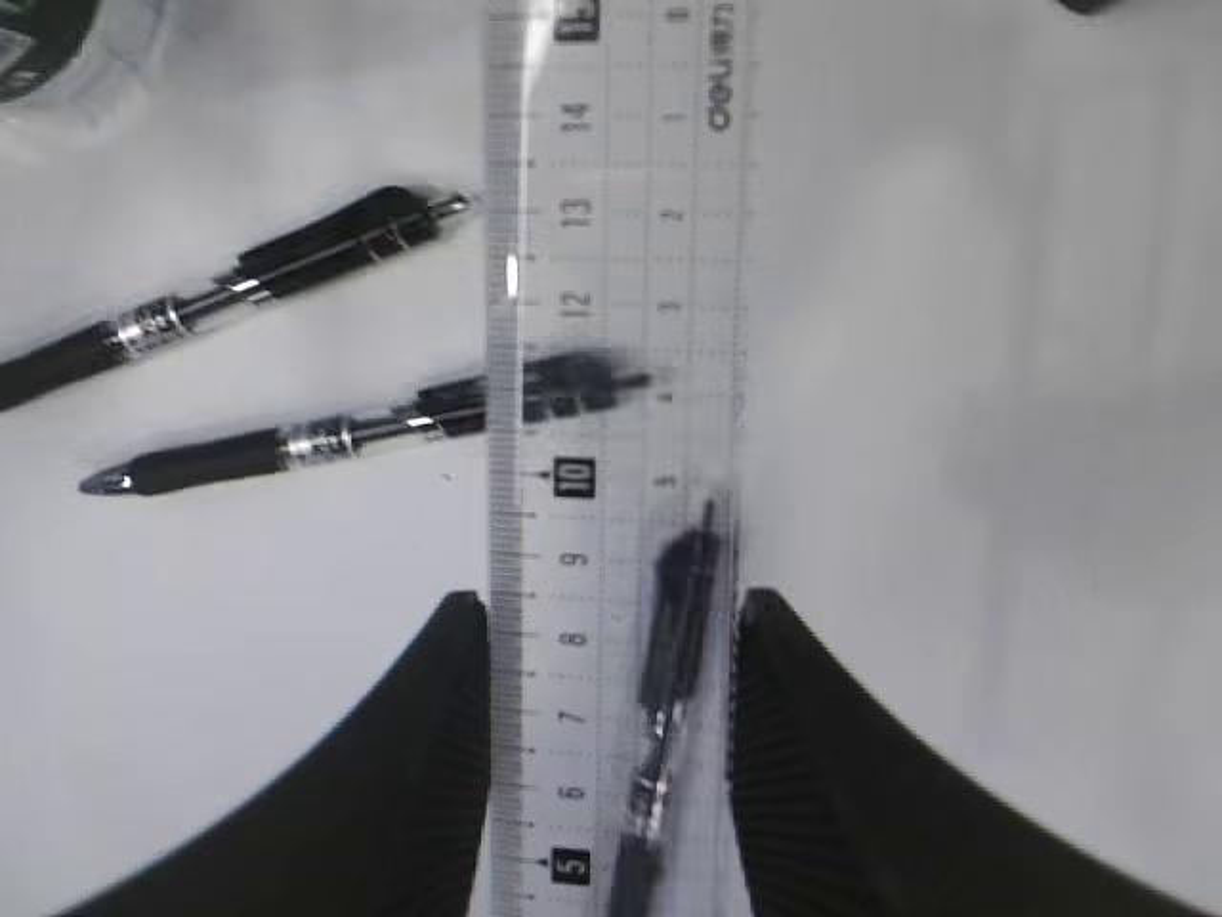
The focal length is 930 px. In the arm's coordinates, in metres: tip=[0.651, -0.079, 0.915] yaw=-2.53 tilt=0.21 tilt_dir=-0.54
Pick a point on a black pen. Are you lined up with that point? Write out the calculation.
Black pen: pixel (392, 220)
Where the gripper would land: (607, 607)
Error right in the image ≈ -0.059 m
Error up in the image ≈ 0.046 m
Image right, in the arm's axes = (cos(yaw), sin(yaw)) = (cos(-2.53), sin(-2.53)) = (-0.819, -0.574)
Image up, in the arm's axes = (-sin(yaw), cos(yaw)) = (0.574, -0.819)
Move = error right · image right + error up · image up = -0.059 · (-0.819, -0.574) + 0.046 · (0.574, -0.819) = (0.075, -0.004) m
New position = tip + move = (0.651, -0.079) + (0.075, -0.004) = (0.726, -0.083) m
Length of the move = √(0.075² + (-0.004)²) = 0.075 m
Lined up (within 0.02 m)? 0.075 ≥ 0.02, so no
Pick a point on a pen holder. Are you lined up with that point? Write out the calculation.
Pen holder: pixel (79, 58)
Where the gripper would land: (607, 607)
Error right in the image ≈ -0.121 m
Error up in the image ≈ 0.081 m
Image right, in the arm's axes = (cos(yaw), sin(yaw)) = (cos(-2.53), sin(-2.53)) = (-0.819, -0.574)
Image up, in the arm's axes = (-sin(yaw), cos(yaw)) = (0.574, -0.819)
Move = error right · image right + error up · image up = -0.121 · (-0.819, -0.574) + 0.081 · (0.574, -0.819) = (0.146, 0.003) m
New position = tip + move = (0.651, -0.079) + (0.146, 0.003) = (0.797, -0.076) m
Length of the move = √(0.146² + 0.003²) = 0.146 m
Lined up (within 0.02 m)? 0.146 ≥ 0.02, so no
